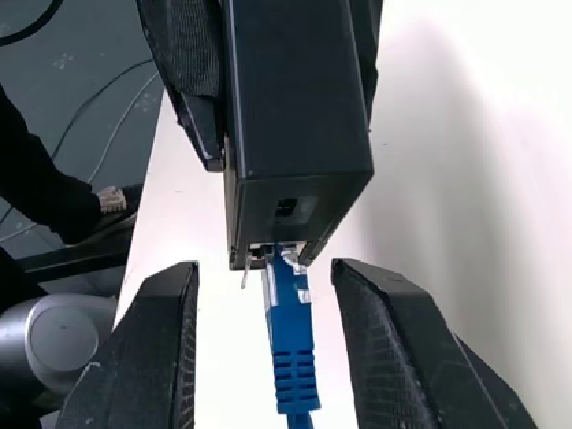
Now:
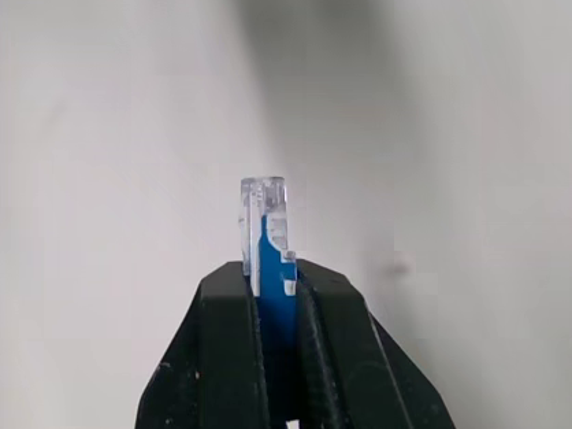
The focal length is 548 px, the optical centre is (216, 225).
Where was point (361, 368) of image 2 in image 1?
on the gripper
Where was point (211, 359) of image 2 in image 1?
on the gripper
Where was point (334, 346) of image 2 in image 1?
on the gripper
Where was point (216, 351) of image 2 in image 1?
on the gripper
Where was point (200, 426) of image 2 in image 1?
on the gripper
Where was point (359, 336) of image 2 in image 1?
on the gripper
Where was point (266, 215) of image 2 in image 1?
moved
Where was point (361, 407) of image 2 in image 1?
on the gripper
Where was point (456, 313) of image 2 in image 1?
out of view
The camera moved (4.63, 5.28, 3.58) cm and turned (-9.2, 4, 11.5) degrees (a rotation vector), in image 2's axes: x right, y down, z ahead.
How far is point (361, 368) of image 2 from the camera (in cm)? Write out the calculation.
In image 1: it moves with the camera, so can't triangulate
Depth: about 6.6 cm
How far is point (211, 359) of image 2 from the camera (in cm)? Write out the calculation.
In image 1: it moves with the camera, so can't triangulate
Depth: about 6.7 cm
